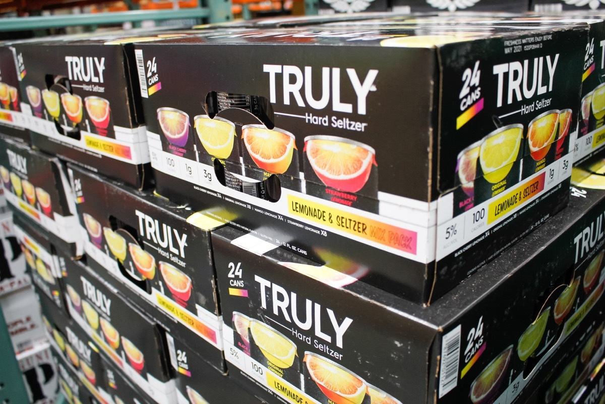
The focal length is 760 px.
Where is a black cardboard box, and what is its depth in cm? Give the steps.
Pixel: (374, 143)
Endpoints: (147, 131), (568, 152)
Apparent span = sqrt((568 - 147)^2 + (152 - 131)^2) = 422 px
Physical span ≈ 32.9 cm
Distance from the camera = focal length * physical span / apparent span = 760 * 32.9 / 422 = 59.3 cm
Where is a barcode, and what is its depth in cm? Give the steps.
Pixel: (449, 361)
Endpoints: (444, 395), (454, 328)
Apparent span = sqrt((454 - 444)^2 + (395 - 328)^2) = 68 px
Physical span ≈ 5.0 cm
Distance from the camera = focal length * physical span / apparent span = 760 * 5.0 / 68 = 55.9 cm
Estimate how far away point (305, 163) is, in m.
0.604
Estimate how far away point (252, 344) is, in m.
0.727
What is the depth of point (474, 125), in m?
0.548
